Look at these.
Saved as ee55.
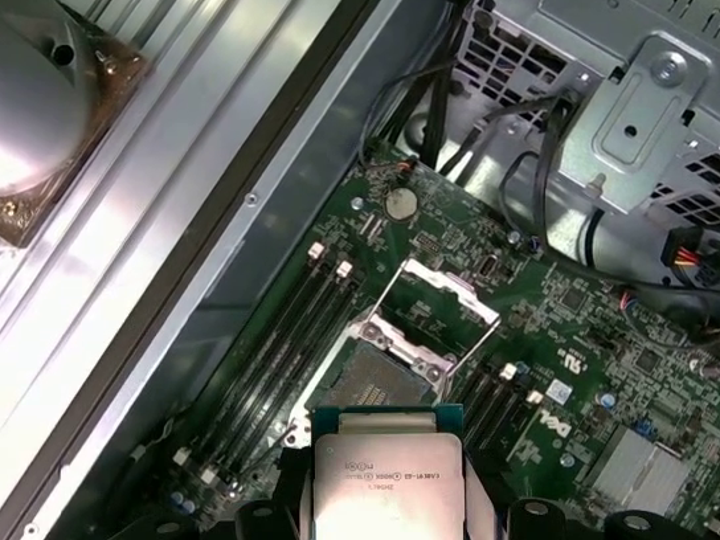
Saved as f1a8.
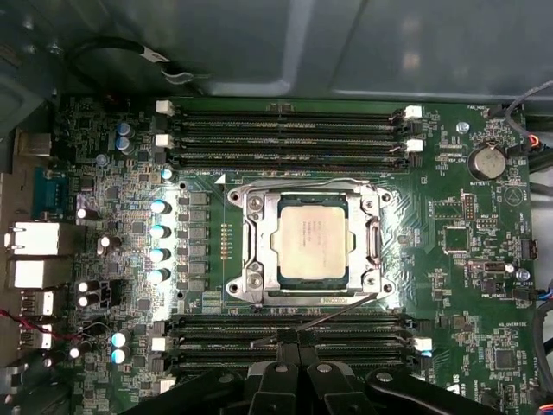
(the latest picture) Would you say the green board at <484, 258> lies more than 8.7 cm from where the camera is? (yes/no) yes
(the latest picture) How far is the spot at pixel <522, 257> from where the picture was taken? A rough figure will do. 21 cm
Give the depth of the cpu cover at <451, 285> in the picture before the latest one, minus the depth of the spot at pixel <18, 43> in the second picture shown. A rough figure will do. 13 cm
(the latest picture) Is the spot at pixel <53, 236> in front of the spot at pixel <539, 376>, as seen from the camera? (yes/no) yes
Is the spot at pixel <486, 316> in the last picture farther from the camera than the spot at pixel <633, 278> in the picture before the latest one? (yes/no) no
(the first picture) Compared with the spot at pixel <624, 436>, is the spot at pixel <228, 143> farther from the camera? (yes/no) yes
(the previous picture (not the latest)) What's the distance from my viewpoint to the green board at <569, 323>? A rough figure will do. 33 cm
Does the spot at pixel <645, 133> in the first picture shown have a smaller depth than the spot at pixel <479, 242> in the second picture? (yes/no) no
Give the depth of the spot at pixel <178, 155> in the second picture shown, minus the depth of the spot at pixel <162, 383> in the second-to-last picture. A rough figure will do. -5 cm
